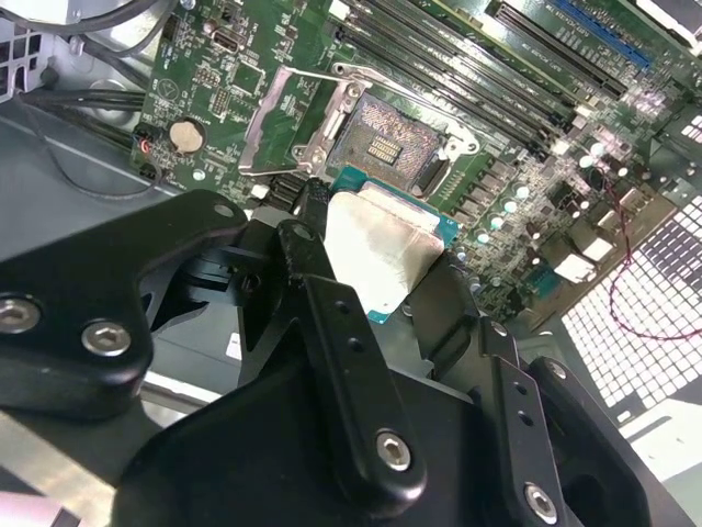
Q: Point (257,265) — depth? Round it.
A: Estimated at 11 centimeters.
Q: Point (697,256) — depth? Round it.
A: Estimated at 23 centimeters.
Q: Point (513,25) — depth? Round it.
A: Estimated at 23 centimeters.
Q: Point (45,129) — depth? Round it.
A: Estimated at 27 centimeters.
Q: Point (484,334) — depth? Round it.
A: Estimated at 11 centimeters.
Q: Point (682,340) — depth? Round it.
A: Estimated at 22 centimeters.
